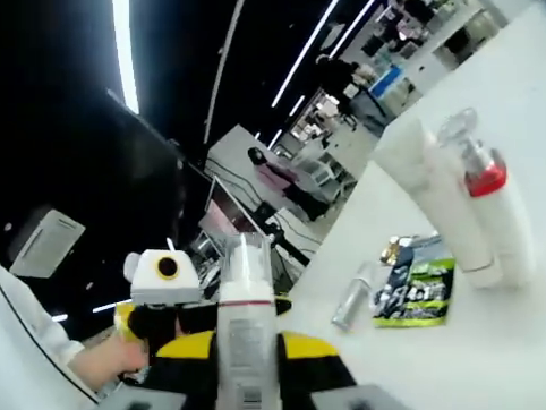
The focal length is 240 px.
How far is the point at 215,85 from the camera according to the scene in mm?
3309

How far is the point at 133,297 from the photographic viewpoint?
19.7cm

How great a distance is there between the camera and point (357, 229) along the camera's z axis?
1.882ft

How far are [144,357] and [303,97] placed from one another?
5.627 m

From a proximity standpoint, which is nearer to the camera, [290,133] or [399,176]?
[399,176]

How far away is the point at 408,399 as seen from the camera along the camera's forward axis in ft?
0.463

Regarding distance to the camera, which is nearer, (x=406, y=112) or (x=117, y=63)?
(x=406, y=112)

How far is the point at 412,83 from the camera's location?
5.729ft

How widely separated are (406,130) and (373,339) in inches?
9.96

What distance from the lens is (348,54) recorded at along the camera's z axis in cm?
442.3

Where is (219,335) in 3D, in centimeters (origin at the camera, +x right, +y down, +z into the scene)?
(-2.4, 6.0, 9.5)

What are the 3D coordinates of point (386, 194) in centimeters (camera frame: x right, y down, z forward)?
(29.3, -3.3, 56.3)

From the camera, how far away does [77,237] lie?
2251mm

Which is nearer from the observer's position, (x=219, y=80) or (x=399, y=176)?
(x=399, y=176)

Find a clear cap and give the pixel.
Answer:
(247, 261)

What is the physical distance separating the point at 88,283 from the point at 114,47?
4412 mm

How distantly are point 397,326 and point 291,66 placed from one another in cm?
550.5

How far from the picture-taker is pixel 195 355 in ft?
0.248
